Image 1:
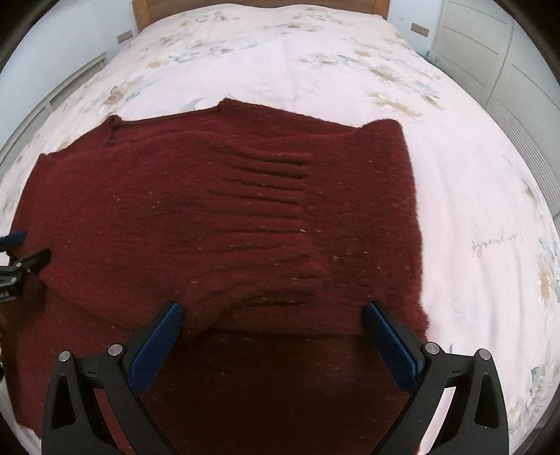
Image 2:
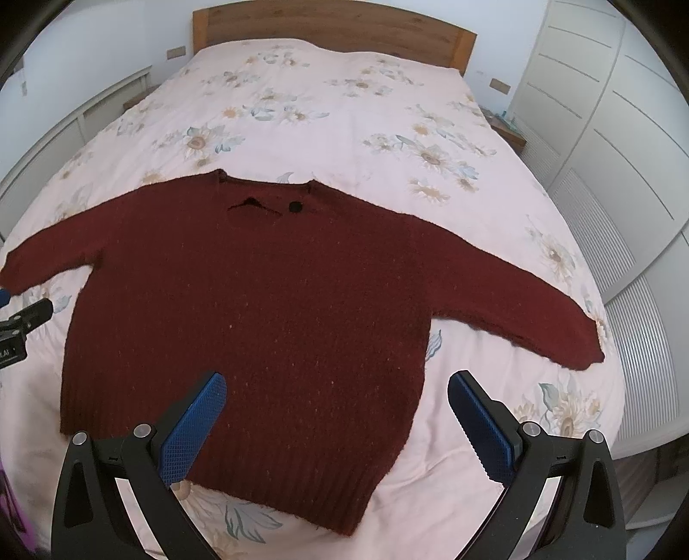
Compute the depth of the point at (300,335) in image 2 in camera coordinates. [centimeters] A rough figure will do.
approx. 29 cm
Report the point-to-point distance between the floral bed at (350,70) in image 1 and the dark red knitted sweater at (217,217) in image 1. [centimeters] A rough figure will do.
approx. 36 cm
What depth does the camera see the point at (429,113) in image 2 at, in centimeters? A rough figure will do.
approx. 76 cm
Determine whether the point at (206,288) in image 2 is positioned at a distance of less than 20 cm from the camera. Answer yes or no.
no
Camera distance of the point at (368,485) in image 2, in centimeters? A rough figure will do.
approx. 21 cm
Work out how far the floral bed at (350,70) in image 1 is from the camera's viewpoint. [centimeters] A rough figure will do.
approx. 28 cm
